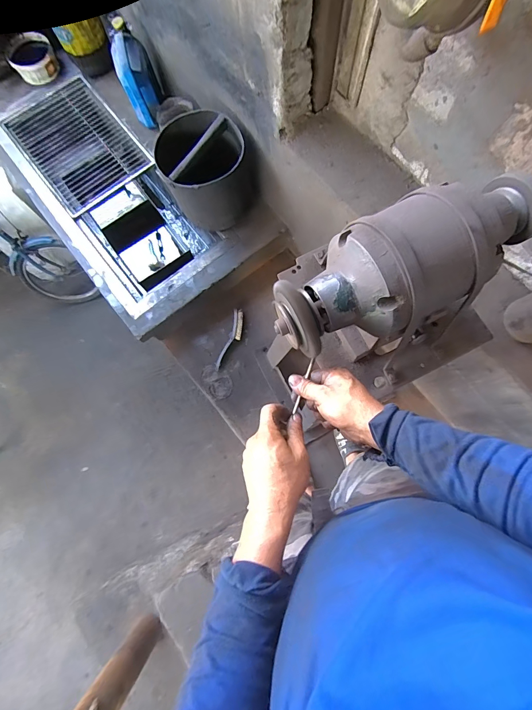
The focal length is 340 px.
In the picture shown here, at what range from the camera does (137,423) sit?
85.45 inches

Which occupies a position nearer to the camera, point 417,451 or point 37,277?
point 417,451

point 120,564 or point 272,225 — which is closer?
point 272,225

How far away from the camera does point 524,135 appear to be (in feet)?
2.17

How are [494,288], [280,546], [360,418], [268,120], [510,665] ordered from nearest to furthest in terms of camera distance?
[510,665] → [280,546] → [360,418] → [494,288] → [268,120]

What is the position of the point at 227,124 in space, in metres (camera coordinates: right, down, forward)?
(-0.133, -0.803, 1.169)

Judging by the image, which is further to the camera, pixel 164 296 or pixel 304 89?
pixel 164 296

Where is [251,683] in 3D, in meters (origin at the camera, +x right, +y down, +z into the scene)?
(-0.012, 0.287, 0.292)

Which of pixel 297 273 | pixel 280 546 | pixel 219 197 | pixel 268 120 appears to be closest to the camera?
pixel 280 546

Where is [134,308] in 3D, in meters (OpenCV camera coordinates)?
(-0.516, -0.183, 1.314)

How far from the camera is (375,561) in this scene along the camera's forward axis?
0.27 meters

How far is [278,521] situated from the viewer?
1.205 feet

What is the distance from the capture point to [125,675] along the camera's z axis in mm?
1342

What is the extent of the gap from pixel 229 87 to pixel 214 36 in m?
0.13

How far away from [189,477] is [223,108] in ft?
6.42

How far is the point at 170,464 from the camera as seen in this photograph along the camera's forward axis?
2.13 m

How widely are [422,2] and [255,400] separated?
3.732 ft

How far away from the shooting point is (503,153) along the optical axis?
713 millimetres

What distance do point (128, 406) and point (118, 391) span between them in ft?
0.41

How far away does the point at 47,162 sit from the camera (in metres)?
1.53

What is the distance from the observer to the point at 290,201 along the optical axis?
3.962ft

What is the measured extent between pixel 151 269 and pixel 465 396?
53.56 inches

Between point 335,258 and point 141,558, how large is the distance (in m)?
2.12
